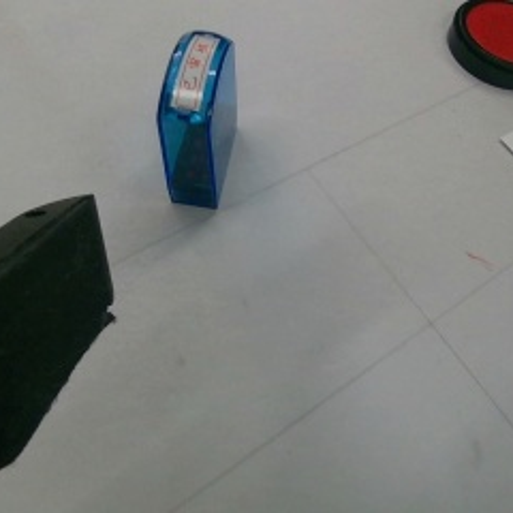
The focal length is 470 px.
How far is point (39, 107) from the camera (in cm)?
21.8
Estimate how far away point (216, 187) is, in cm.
19.6
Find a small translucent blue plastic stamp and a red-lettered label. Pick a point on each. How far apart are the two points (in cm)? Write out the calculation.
Small translucent blue plastic stamp: at (197, 105), depth ≈ 16.1 cm
Red-lettered label: at (199, 48), depth ≈ 17.0 cm
Difference in the image plane ≈ 2.4 cm
Depth difference = 17.0 - 16.1 = 0.9 cm
Distance = √(difference in the image plane² + depth difference²) = √(2.4² + 0.9²) = 2.6 cm
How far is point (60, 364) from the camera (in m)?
0.076
